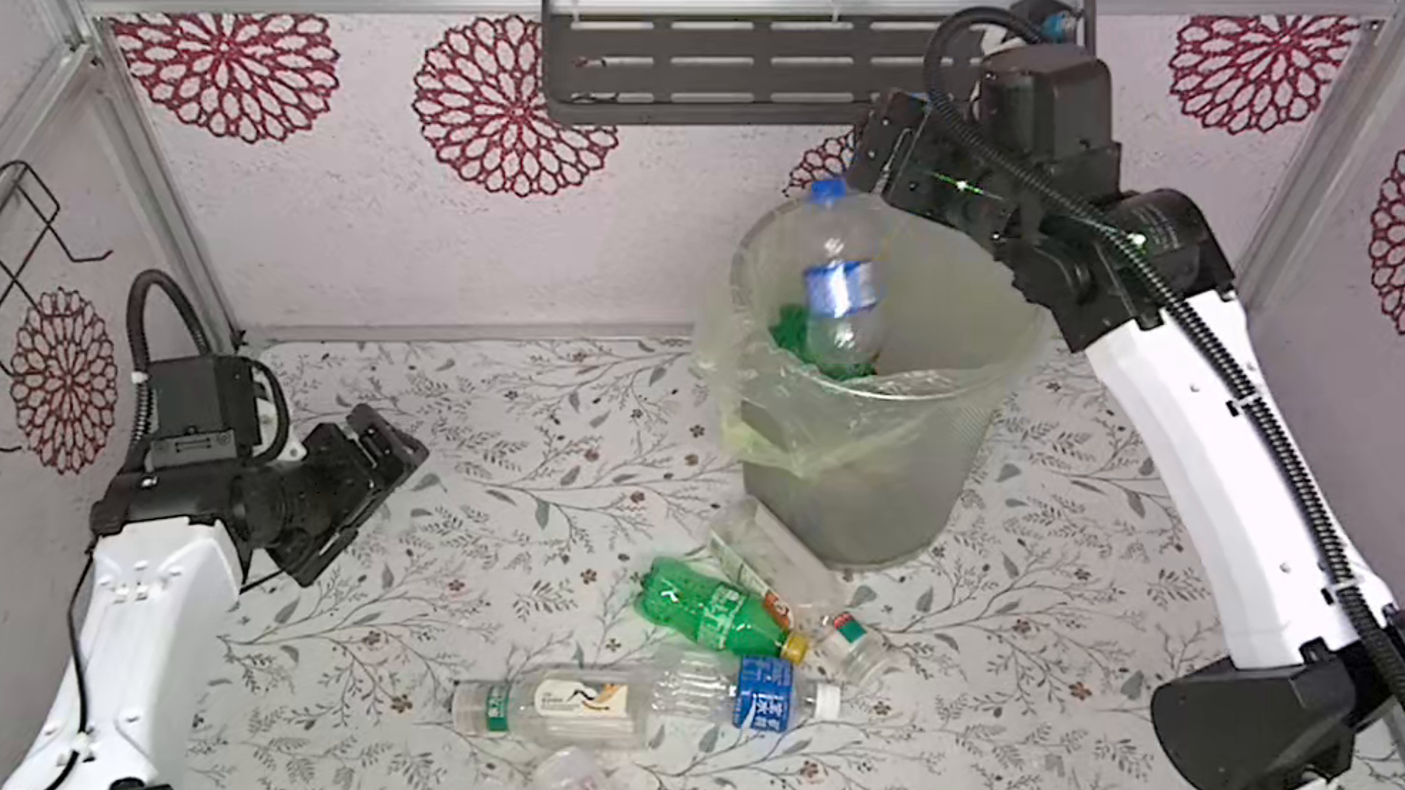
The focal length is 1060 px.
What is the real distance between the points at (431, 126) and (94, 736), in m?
0.754
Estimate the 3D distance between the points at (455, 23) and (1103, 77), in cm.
65.3
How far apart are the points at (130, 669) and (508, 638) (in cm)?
51.2
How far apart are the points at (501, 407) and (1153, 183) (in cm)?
74.5
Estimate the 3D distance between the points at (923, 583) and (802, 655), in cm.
15.8
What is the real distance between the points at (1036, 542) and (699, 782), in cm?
42.0
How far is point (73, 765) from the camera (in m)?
0.446
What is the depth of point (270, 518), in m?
0.649
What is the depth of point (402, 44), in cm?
100.3
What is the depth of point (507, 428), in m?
1.151
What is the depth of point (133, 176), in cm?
107.2
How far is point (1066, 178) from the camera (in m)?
0.555
